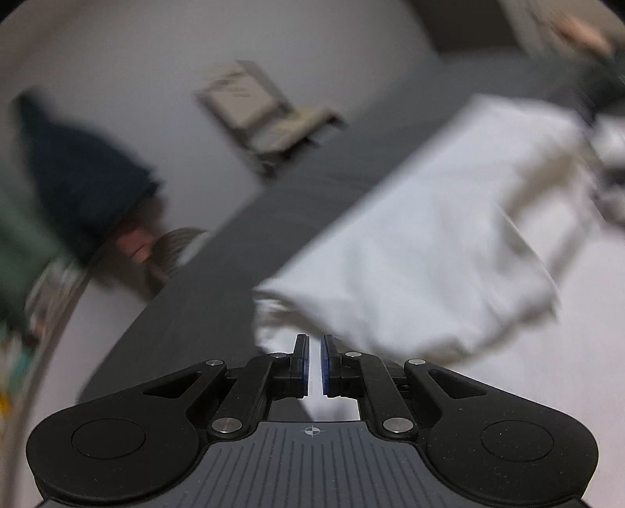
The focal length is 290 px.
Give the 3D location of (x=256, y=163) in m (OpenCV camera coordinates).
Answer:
(-0.301, -0.615, 1.581)

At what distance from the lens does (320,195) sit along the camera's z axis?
0.459m

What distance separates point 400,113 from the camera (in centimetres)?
54.2

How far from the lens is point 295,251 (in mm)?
379

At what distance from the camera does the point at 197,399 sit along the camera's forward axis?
2.67 inches

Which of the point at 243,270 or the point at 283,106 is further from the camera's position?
the point at 283,106

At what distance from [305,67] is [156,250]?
1.413 metres

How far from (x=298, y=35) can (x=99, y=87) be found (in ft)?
4.031

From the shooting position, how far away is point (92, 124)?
1.093 m

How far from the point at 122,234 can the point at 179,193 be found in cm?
46.1

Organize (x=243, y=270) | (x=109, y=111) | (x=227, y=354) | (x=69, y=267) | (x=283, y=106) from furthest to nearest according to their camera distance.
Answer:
(x=283, y=106) > (x=109, y=111) > (x=69, y=267) > (x=243, y=270) > (x=227, y=354)

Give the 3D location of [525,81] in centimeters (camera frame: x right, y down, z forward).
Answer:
(42.1, -37.0, 36.2)

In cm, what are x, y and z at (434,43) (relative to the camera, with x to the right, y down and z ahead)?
(108.9, -199.2, 181.5)

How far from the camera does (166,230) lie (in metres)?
1.506

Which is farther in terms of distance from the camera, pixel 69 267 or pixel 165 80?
pixel 165 80

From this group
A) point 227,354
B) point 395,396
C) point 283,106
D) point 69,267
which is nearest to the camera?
point 395,396

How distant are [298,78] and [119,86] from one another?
1060 millimetres

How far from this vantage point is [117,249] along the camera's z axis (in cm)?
123.8

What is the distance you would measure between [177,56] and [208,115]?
422mm

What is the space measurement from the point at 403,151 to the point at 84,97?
1647mm

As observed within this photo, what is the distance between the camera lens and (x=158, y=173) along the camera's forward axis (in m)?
1.386

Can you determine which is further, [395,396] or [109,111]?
[109,111]

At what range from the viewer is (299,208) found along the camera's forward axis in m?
0.467
